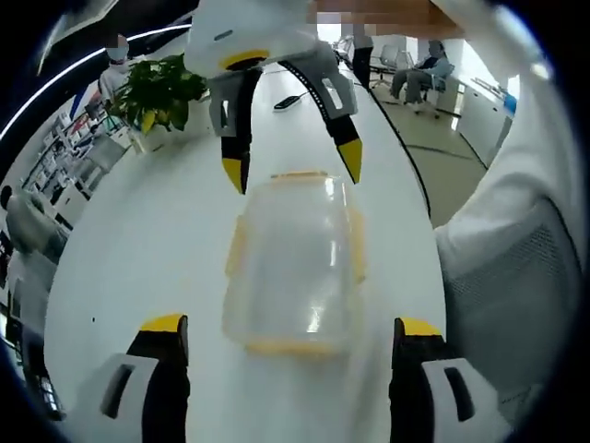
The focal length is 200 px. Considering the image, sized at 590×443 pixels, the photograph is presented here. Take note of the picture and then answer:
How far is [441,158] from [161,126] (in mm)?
2080

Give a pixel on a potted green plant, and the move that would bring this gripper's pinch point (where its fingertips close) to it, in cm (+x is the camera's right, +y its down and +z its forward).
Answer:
(165, 88), offset (-32.5, -41.0, 19.7)

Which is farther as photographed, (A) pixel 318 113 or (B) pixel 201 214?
(A) pixel 318 113

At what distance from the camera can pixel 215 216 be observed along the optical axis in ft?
0.983

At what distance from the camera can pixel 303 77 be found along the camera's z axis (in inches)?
4.39

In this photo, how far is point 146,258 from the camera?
274 millimetres

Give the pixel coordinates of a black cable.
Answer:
[426,147]

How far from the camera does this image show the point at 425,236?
22.2 centimetres

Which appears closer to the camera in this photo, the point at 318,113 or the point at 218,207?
the point at 218,207

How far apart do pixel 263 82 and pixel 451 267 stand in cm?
111.2

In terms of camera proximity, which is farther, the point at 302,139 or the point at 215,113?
the point at 302,139

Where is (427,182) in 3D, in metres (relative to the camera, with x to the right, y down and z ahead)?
(1.052, -0.358, 1.233)

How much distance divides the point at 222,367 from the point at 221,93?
0.274 m

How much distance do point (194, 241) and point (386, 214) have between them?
0.289 meters

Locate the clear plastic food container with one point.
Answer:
(293, 264)

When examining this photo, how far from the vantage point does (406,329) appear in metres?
0.078

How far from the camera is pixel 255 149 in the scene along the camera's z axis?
0.395 m

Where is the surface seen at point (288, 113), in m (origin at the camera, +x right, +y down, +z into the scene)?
(-0.014, -0.325, 0.490)

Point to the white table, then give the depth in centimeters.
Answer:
(138, 239), 30.7 centimeters

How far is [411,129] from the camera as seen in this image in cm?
167.3

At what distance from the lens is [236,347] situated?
7.23 inches
